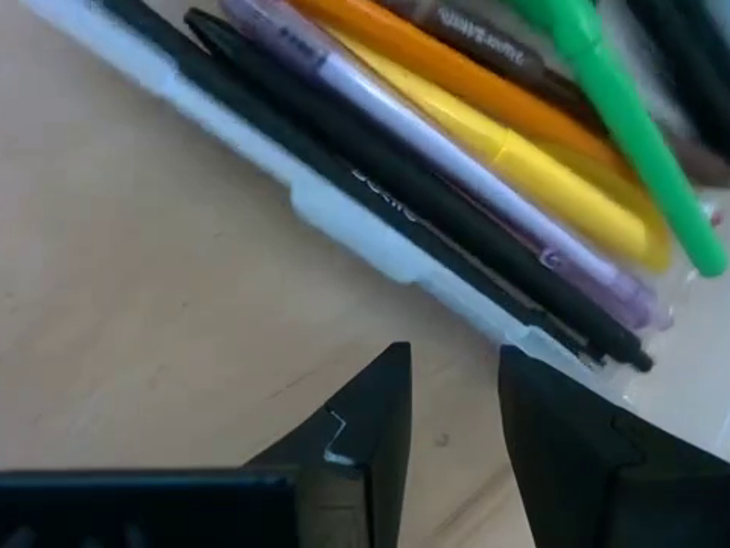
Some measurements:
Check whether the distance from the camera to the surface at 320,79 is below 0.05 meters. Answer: No.
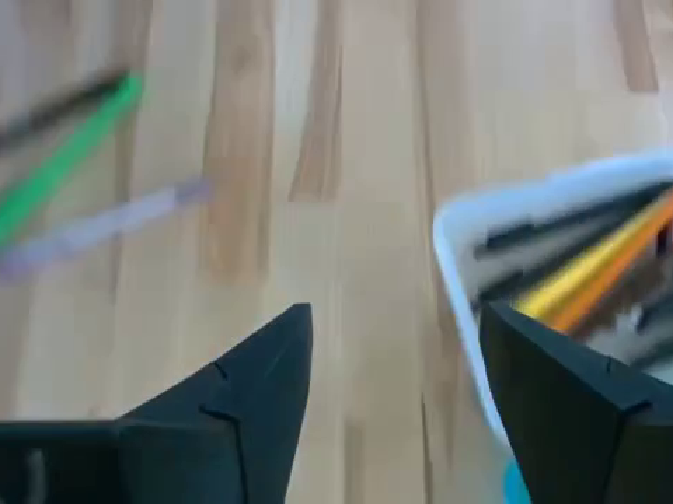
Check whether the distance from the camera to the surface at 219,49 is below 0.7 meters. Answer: Yes.
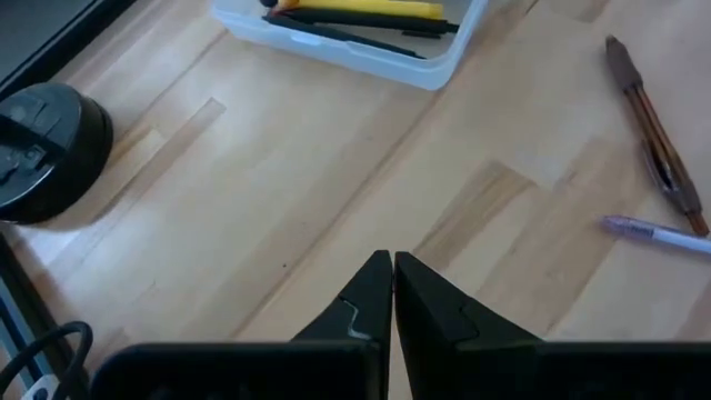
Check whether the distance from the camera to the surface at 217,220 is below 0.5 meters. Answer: Yes.
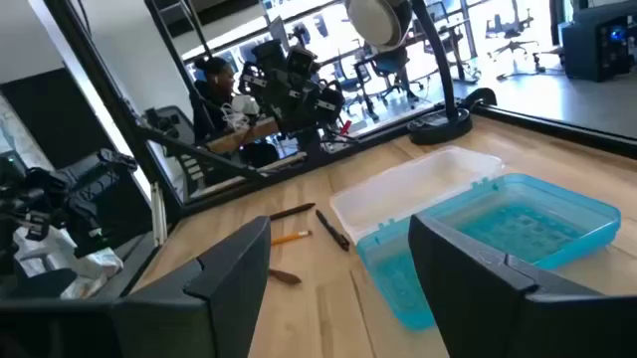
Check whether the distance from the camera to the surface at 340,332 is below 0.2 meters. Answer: No.
